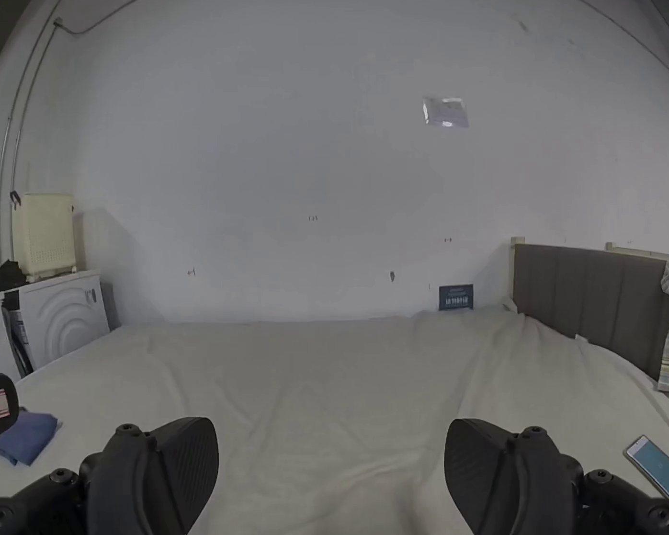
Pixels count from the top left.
How far does pixel (x=181, y=137) lie from the point of view of this shot? Use a full sentence.
Answer:
The distance between the camera and pixel (x=181, y=137) comes out to 47.1 inches.
which one is more distant pixel (x=249, y=202) or pixel (x=290, y=414)
Use a full sentence.
Answer:
Of pixel (x=249, y=202) and pixel (x=290, y=414), the one sitting further away is pixel (x=249, y=202).
Answer this for the image: pixel (x=542, y=179) closer to the camera than pixel (x=506, y=416)?
Answer:
no
What's the camera depth reading for pixel (x=347, y=153)? Use a full sentence.
Answer:
Pixel (x=347, y=153) sits 46.2 inches from the camera.
What's the distance to pixel (x=170, y=319) from the camera position? Use a full sentence.
Answer:
Looking through the camera, pixel (x=170, y=319) is about 50.9 inches away.
Tell me how far it is between pixel (x=181, y=137) and pixel (x=542, y=179). Use a full sentence.
Answer:
The distance of pixel (x=181, y=137) from pixel (x=542, y=179) is about 74.6 inches.
